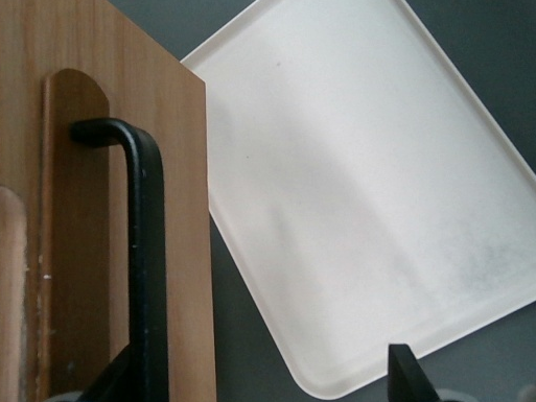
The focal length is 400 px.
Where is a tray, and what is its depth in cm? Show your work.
Location: (381, 215)
Edges: (221, 231), (479, 101)
Size in the image = sqrt((479 - 221)^2 + (231 - 101)^2) = 289 px
True size ≈ 27.4 cm
Depth = focal length * true size / size in the image = 400 * 27.4 / 289 = 37.9 cm
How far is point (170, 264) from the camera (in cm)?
20.5
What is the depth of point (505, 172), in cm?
34.4
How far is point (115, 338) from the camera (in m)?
0.160
